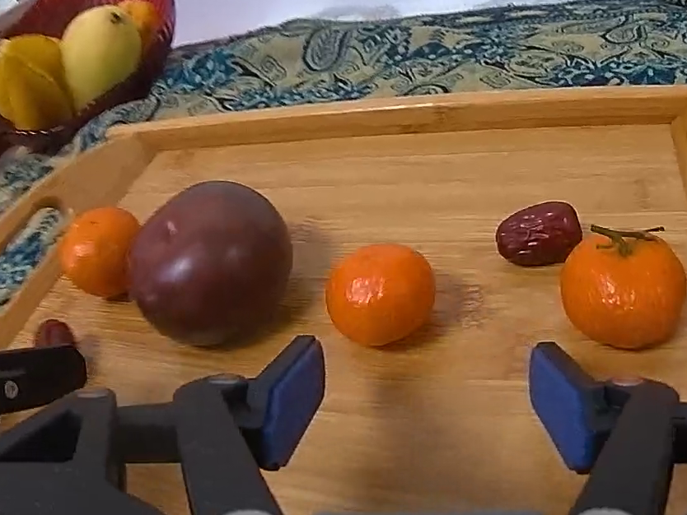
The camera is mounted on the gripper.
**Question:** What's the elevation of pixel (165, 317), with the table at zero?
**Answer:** approx. 2.5 centimetres

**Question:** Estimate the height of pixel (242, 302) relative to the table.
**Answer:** approx. 2.3 centimetres

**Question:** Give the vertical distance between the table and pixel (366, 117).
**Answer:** approx. 2.1 centimetres

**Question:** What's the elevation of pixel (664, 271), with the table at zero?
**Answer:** approx. 3.1 centimetres

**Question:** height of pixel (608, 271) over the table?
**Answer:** approx. 3.2 centimetres

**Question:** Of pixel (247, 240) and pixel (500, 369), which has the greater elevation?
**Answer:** pixel (247, 240)

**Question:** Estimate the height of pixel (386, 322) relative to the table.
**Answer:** approx. 1.9 centimetres

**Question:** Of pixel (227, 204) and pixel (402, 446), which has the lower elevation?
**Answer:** pixel (402, 446)

